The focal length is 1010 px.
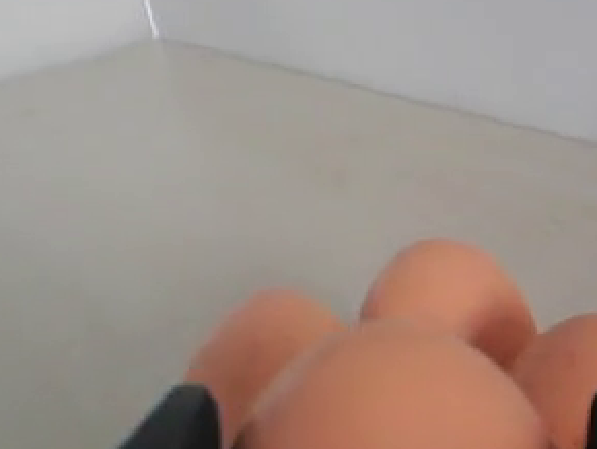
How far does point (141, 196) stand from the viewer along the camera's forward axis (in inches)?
21.20

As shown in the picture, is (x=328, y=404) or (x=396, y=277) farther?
(x=396, y=277)

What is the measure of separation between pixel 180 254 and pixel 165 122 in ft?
0.74

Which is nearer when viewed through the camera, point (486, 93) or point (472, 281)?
point (472, 281)

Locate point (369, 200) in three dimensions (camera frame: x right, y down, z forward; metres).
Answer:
(0.033, -0.011, 0.470)

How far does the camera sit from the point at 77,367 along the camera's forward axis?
37.6cm

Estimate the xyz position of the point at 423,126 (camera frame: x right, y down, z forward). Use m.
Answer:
(0.069, -0.054, 0.557)

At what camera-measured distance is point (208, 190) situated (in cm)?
52.8

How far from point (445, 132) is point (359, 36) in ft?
0.39

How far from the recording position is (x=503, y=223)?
0.42 meters

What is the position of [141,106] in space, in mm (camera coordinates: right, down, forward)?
(-108, -82, 716)

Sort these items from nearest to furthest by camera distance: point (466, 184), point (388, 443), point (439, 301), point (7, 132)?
point (388, 443) → point (439, 301) → point (466, 184) → point (7, 132)

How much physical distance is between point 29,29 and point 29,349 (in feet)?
1.66

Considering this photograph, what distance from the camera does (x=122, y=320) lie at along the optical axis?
405 millimetres

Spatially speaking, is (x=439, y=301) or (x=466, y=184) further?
(x=466, y=184)

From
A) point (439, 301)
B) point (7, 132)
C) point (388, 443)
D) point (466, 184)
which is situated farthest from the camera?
point (7, 132)

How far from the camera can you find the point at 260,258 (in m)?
0.43

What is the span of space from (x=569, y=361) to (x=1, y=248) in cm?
37.5

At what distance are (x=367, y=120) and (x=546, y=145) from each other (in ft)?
0.42

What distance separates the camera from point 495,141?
51.4cm

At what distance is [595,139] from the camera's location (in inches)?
18.84

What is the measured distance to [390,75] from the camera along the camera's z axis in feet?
2.01

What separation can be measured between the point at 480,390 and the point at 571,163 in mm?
373
